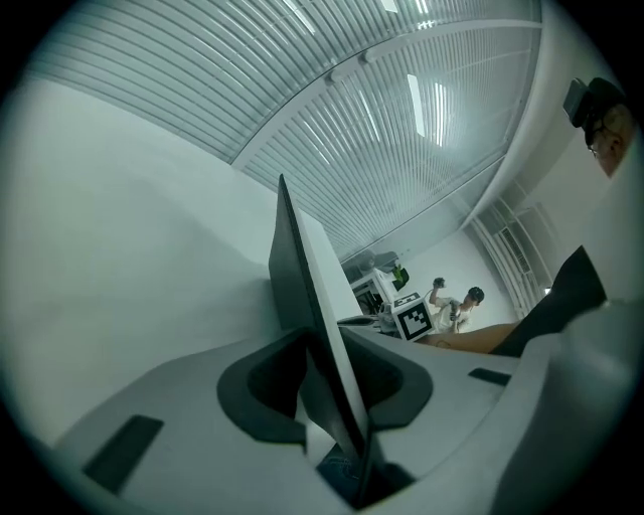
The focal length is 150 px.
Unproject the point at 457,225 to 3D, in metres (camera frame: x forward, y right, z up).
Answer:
(2.462, 2.765, 0.630)

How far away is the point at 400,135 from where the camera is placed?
47.9cm

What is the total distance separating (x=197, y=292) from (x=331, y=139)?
53.3cm

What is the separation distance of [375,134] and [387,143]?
8.3cm

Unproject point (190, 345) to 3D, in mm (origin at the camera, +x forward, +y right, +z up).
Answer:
(122, -145, -99)

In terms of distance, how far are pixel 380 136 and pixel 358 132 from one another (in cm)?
10.6

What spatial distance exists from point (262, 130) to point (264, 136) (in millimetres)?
19

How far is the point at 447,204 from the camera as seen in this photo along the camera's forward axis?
4.344ft

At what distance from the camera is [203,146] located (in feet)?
0.884

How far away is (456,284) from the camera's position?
2817mm

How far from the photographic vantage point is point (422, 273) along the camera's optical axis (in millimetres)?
3120

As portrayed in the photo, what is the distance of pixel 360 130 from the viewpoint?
420 millimetres

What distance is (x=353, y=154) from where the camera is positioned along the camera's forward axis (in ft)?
1.643

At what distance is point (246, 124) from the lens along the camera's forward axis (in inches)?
10.71

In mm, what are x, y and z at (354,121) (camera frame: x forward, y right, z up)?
(383, 104, 433)

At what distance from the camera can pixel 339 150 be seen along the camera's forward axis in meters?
0.469
